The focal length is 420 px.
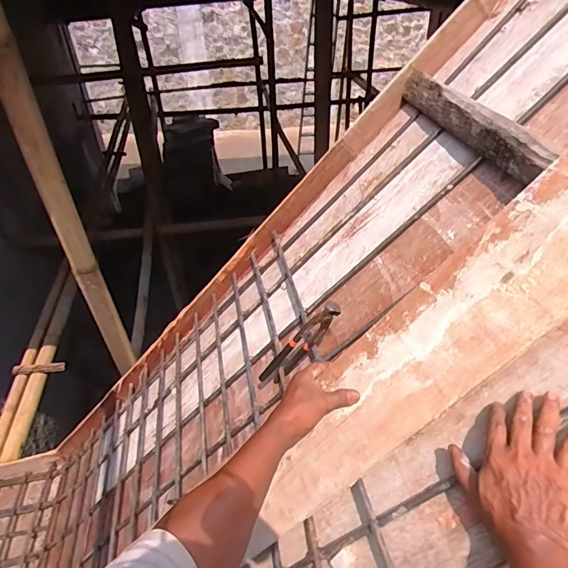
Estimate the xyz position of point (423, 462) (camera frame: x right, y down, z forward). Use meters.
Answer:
(0.179, 0.229, 0.541)

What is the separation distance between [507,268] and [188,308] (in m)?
0.937

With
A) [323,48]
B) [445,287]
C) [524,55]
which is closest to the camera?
[445,287]

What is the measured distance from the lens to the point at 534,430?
44.3 cm

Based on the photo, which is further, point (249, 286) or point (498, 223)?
point (249, 286)

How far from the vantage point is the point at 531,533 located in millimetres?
388

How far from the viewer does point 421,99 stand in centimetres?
88.1

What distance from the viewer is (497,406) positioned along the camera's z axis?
1.623ft

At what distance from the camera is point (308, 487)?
1.918 feet

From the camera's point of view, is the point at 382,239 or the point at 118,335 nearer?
the point at 382,239

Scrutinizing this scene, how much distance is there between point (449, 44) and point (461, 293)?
2.210 ft

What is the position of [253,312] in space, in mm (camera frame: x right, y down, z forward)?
(-74, 69, 1034)

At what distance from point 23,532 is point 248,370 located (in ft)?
3.794

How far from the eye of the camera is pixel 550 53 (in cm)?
71.7

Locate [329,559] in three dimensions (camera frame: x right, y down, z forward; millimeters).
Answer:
(61, 369, 566)

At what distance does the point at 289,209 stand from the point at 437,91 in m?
0.431

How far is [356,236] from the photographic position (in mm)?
874

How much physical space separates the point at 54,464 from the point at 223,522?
147.6 centimetres

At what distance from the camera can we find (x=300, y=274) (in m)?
0.956

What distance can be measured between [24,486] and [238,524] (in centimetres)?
154.2

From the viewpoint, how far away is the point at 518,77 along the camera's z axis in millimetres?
743

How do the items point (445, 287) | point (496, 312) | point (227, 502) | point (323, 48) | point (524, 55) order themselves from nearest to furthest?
point (227, 502) < point (496, 312) < point (445, 287) < point (524, 55) < point (323, 48)

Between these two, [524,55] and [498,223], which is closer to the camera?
[498,223]
